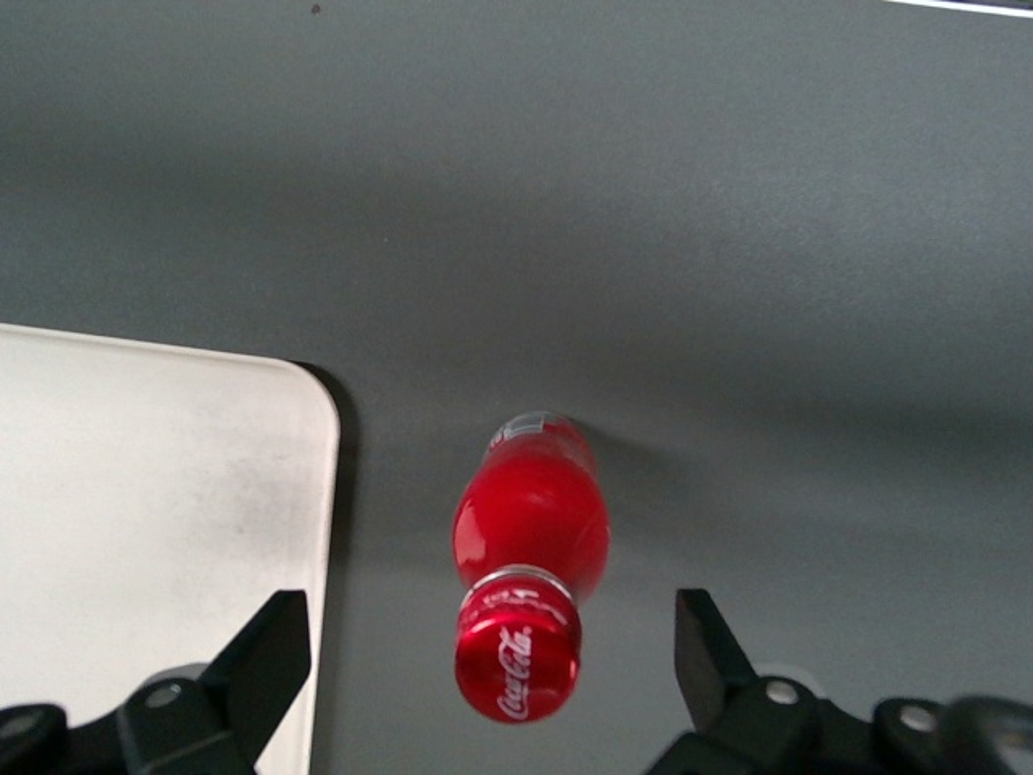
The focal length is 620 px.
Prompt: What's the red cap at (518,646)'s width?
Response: 2.6 cm

